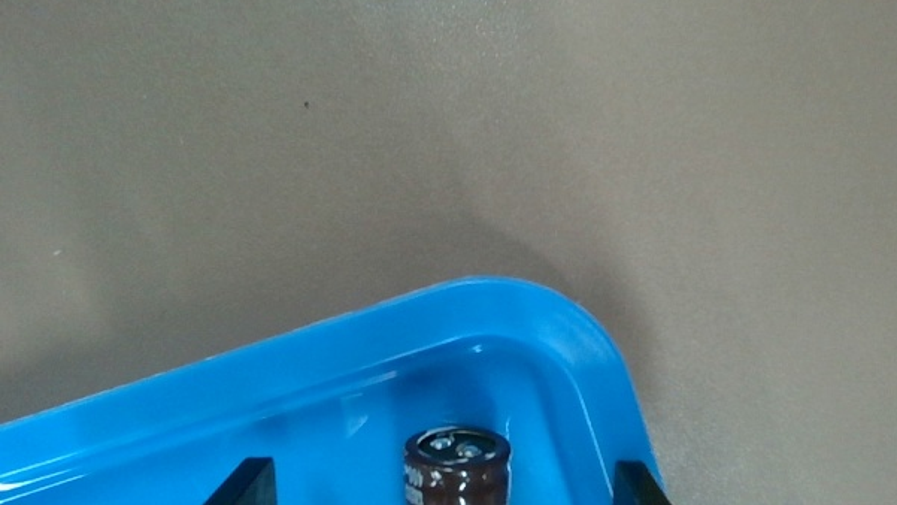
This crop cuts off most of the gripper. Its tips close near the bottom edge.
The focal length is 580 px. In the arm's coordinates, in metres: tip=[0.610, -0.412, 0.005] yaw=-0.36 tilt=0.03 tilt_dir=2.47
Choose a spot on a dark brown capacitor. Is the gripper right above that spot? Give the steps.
Dark brown capacitor: at (455, 466)
Where the gripper would land: (446, 491)
Gap right in the picture: about 0.005 m
Gap up in the picture: about 0.013 m
Picture right, in the arm's axes = (cos(yaw), sin(yaw)) = (cos(-0.36), sin(-0.36)) = (0.936, -0.352)
Picture up, in the arm's axes = (-sin(yaw), cos(yaw)) = (0.352, 0.936)
Move = gap right * picture right + gap up * picture up = 0.005 * (0.936, -0.352) + 0.013 * (0.352, 0.936) = (0.009, 0.010) m
New position = tip + move = (0.610, -0.412) + (0.009, 0.010) = (0.619, -0.402) m
Distance to move = sqrt(0.009^2 + 0.010^2) = 0.013 m
Lined up (within 0.02 m)? 0.013 < 0.02, so yes
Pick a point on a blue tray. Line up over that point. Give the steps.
Blue tray: at (151, 478)
Where the gripper would land: (446, 491)
Gap right in the picture: about -0.092 m
Gap up in the picture: about -0.002 m
Picture right, in the arm's axes = (cos(yaw), sin(yaw)) = (cos(-0.36), sin(-0.36)) = (0.936, -0.352)
Picture up, in the arm's axes = (-sin(yaw), cos(yaw)) = (0.352, 0.936)
Move = gap right * picture right + gap up * picture up = -0.092 * (0.936, -0.352) + (-0.002) * (0.352, 0.936) = (-0.087, 0.031) m
New position = tip + move = (0.610, -0.412) + (-0.087, 0.031) = (0.523, -0.381) m
Distance to move = sqrt((-0.087)^2 + 0.031^2) = 0.092 m
Lined up before the move (within 0.02 m)? 0.092 >= 0.02, so no
